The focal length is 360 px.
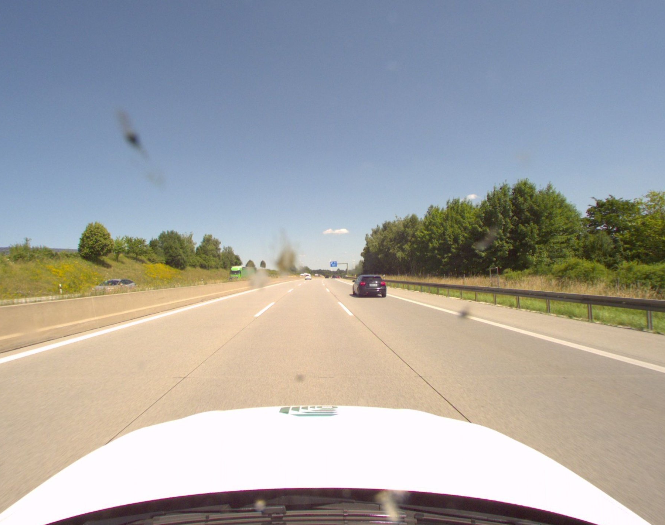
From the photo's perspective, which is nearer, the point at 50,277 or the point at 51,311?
the point at 51,311

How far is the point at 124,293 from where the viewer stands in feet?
39.5

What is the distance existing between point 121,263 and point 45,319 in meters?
69.3

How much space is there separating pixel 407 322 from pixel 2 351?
9870mm

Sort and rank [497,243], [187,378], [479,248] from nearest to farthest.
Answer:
[187,378]
[497,243]
[479,248]

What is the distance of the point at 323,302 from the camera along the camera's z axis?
1900 centimetres

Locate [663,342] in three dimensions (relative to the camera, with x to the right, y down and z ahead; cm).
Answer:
(690, 168, 812)

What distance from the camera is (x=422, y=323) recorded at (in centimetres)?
1086

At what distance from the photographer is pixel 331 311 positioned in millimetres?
14347

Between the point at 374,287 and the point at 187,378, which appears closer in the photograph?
the point at 187,378

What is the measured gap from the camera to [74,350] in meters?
6.90

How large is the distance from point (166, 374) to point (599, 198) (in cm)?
5444

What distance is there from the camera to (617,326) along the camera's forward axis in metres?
10.7

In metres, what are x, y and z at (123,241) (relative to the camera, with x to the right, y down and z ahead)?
(-40.31, -3.95, 65.83)

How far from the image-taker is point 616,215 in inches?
1697

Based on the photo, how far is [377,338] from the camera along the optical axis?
8302mm

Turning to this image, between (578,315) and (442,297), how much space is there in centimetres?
922

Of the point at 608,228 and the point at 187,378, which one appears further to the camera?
the point at 608,228

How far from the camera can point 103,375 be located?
5.18 metres

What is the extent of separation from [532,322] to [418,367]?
23.1 ft

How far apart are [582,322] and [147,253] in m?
80.8

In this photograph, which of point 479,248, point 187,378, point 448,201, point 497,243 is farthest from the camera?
point 448,201

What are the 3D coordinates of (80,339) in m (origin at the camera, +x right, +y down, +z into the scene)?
(-6.12, 1.84, 8.13)
